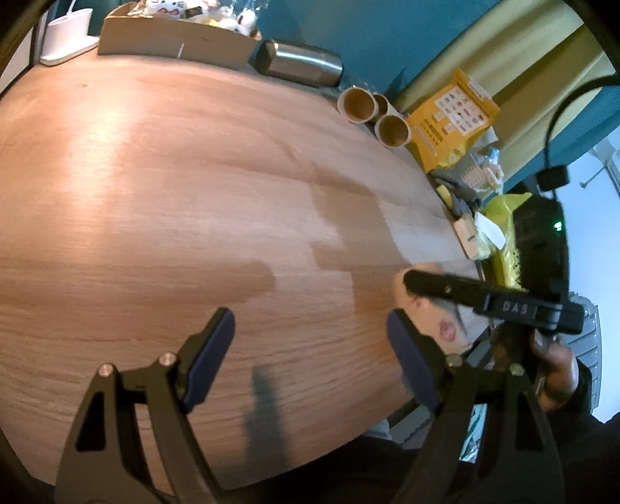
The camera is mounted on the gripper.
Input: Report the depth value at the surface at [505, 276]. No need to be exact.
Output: Roughly 17 inches
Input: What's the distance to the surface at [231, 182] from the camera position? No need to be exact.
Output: Roughly 8 inches
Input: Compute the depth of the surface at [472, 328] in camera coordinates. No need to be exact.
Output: Roughly 13 inches
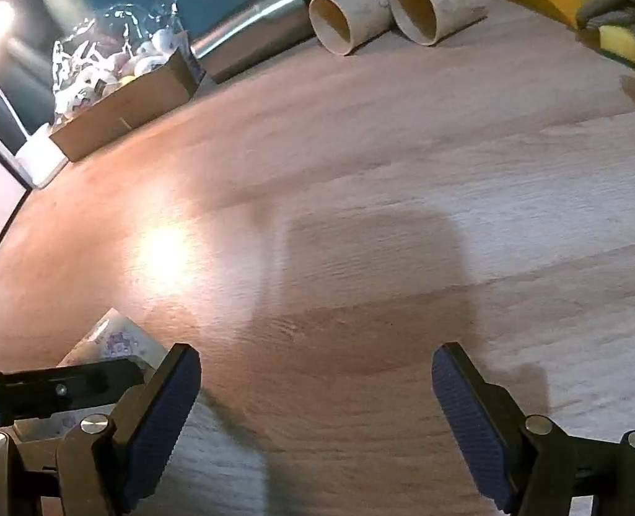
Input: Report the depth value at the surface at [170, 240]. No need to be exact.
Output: Roughly 11 inches
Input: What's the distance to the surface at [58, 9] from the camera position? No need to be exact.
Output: Roughly 16 inches
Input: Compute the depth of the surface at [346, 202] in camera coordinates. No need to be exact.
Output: Roughly 9 inches
